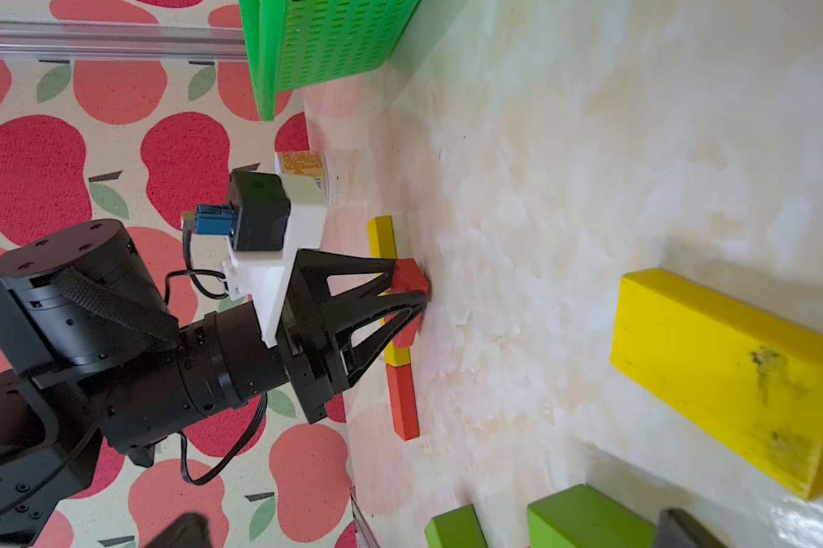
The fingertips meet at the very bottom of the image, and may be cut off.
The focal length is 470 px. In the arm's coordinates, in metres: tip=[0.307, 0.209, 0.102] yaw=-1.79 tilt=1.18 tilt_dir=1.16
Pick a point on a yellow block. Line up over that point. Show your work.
Yellow block: pixel (776, 388)
Going straight down, the gripper lands at: (705, 445)
Error right in the picture ≈ 0.014 m
Error up in the picture ≈ 0.023 m
Picture right, in the arm's axes = (cos(yaw), sin(yaw)) = (cos(-1.79), sin(-1.79)) = (-0.217, -0.976)
Picture up, in the arm's axes = (-sin(yaw), cos(yaw)) = (0.976, -0.217)
Move = error right × picture right + error up × picture up = 0.014 × (-0.217, -0.976) + 0.023 × (0.976, -0.217) = (0.019, -0.019) m
Target = tip + move = (0.307, 0.209) + (0.019, -0.019) = (0.326, 0.190) m
Distance to move = √(0.019² + (-0.019)²) = 0.027 m
Lined up already (within 0.02 m)? 0.027 ≥ 0.02, so no
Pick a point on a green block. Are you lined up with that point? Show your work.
Green block: pixel (591, 541)
Going straight down, the gripper lands at: (705, 445)
Error right in the picture ≈ -0.027 m
Error up in the picture ≈ -0.052 m
Picture right, in the arm's axes = (cos(yaw), sin(yaw)) = (cos(-1.79), sin(-1.79)) = (-0.217, -0.976)
Picture up, in the arm's axes = (-sin(yaw), cos(yaw)) = (0.976, -0.217)
Move = error right × picture right + error up × picture up = -0.027 × (-0.217, -0.976) + (-0.052) × (0.976, -0.217) = (-0.045, 0.038) m
Target = tip + move = (0.307, 0.209) + (-0.045, 0.038) = (0.262, 0.247) m
Distance to move = √((-0.045)² + 0.038²) = 0.059 m
Lined up (within 0.02 m)? 0.059 ≥ 0.02, so no
